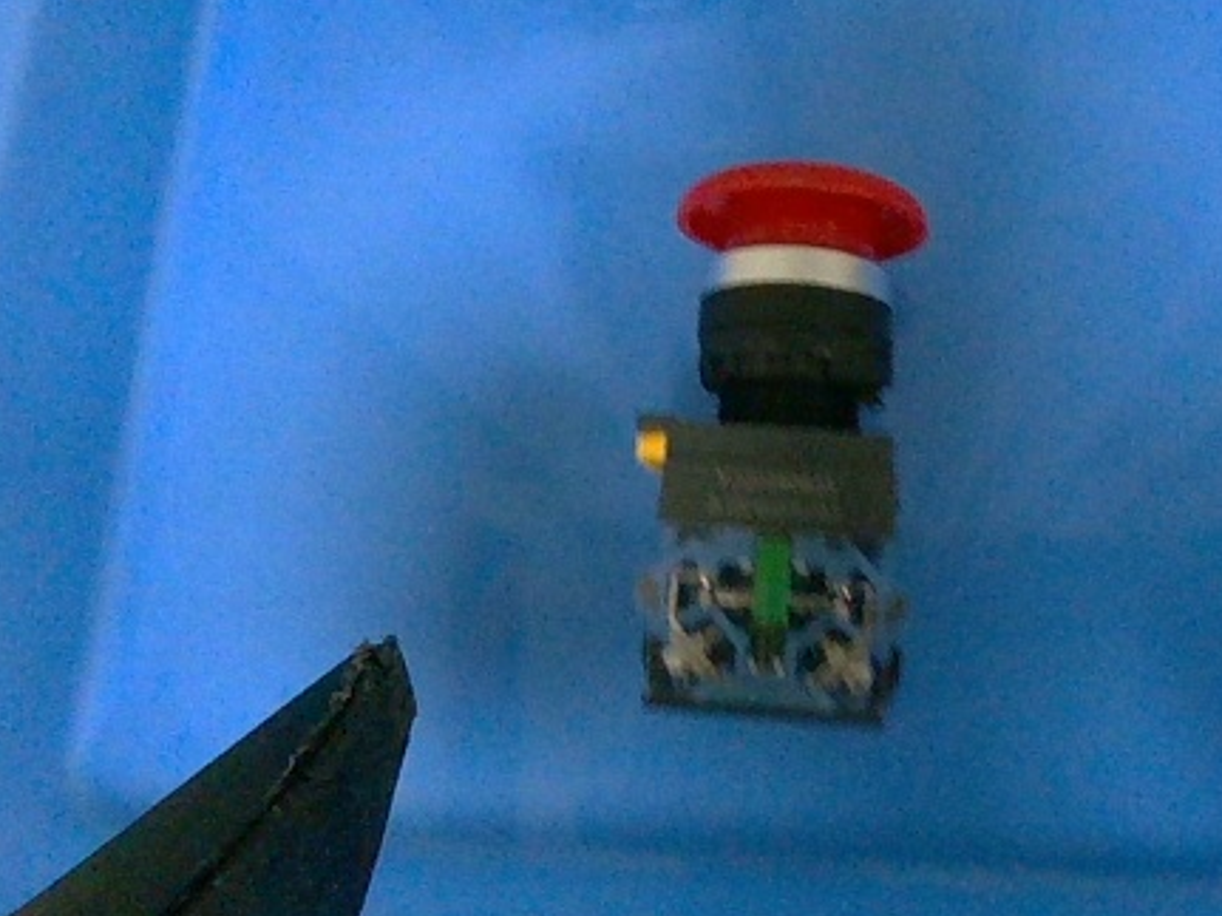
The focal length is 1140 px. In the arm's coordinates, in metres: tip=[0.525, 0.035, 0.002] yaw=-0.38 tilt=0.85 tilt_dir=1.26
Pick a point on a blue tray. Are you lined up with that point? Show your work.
Blue tray: at (177, 290)
Spot straight below the gripper: (833, 701)
Error right in the image ≈ -0.116 m
Error up in the image ≈ 0.071 m
Image right, in the arm's axes = (cos(yaw), sin(yaw)) = (cos(-0.38), sin(-0.38)) = (0.929, -0.371)
Image up, in the arm's axes = (-sin(yaw), cos(yaw)) = (0.371, 0.929)
Move = error right × image right + error up × image up = -0.116 × (0.929, -0.371) + 0.071 × (0.371, 0.929) = (-0.081, 0.109) m
Target = tip + move = (0.525, 0.035) + (-0.081, 0.109) = (0.444, 0.144) m
Length of the move = √((-0.081)² + 0.109²) = 0.136 m
Lined up (within 0.02 m)? 0.136 ≥ 0.02, so no
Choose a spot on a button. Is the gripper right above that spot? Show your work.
Button: at (789, 460)
Spot straight below the gripper: (833, 701)
Error right in the image ≈ -0.006 m
Error up in the image ≈ 0.031 m
Image right, in the arm's axes = (cos(yaw), sin(yaw)) = (cos(-0.38), sin(-0.38)) = (0.929, -0.371)
Image up, in the arm's axes = (-sin(yaw), cos(yaw)) = (0.371, 0.929)
Move = error right × image right + error up × image up = -0.006 × (0.929, -0.371) + 0.031 × (0.371, 0.929) = (0.006, 0.031) m
Target = tip + move = (0.525, 0.035) + (0.006, 0.031) = (0.531, 0.066) m
Length of the move = √(0.006² + 0.031²) = 0.032 m
Lined up (within 0.02 m)? 0.032 ≥ 0.02, so no
